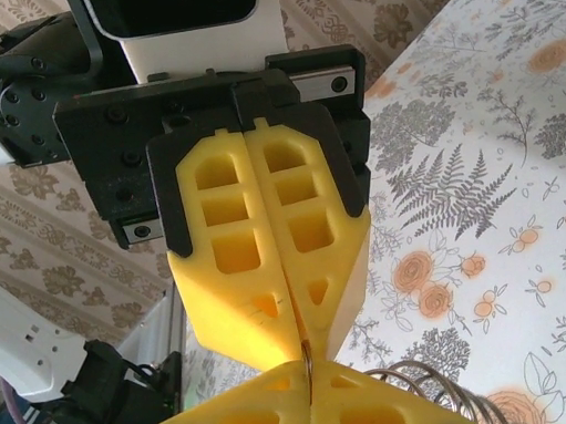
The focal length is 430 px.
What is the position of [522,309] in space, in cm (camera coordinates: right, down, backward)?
(15.5, 6.3, -27.0)

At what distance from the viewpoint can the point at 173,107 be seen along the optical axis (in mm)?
131

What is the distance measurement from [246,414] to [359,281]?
47 mm

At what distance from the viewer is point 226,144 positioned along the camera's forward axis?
0.381ft

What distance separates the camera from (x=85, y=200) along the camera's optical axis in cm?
73.6

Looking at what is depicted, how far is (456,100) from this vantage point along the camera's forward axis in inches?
18.18

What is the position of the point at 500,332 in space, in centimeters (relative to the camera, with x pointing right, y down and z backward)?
(14.1, 7.9, -27.2)

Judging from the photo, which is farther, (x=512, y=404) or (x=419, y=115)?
(x=419, y=115)

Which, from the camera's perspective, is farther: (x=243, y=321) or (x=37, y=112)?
(x=37, y=112)

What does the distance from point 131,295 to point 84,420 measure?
380mm

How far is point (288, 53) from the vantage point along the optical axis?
14.6 cm

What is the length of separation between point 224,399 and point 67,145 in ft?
0.306

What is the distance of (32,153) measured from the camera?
0.225 m

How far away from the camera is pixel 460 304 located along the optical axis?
30.9 centimetres

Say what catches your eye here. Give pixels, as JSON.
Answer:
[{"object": "keyring", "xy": [307, 355]}]

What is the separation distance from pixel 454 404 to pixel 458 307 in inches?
2.86

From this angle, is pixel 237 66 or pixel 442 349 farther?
pixel 442 349

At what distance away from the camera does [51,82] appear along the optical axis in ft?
0.654
